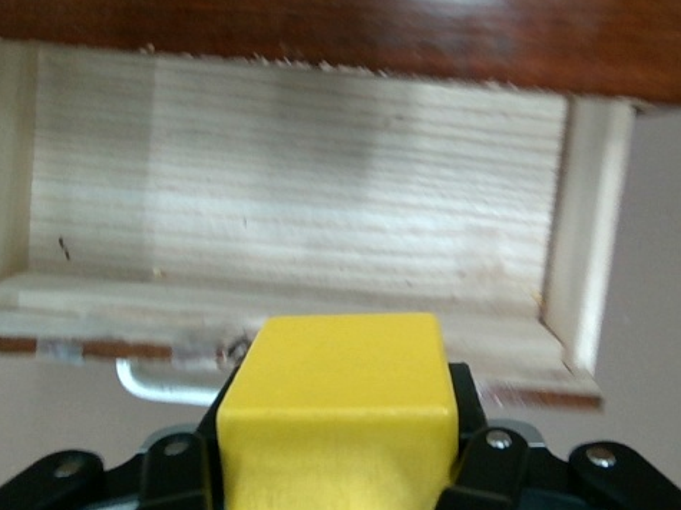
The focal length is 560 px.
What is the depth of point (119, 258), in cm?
31.3
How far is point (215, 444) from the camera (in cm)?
12.0
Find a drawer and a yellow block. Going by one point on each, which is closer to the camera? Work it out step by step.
Drawer: at (149, 204), depth ≈ 31.2 cm
Yellow block: at (337, 411), depth ≈ 11.2 cm
Comparison: 11.2 < 31.2
Closer to the camera: yellow block
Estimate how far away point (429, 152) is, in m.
0.32
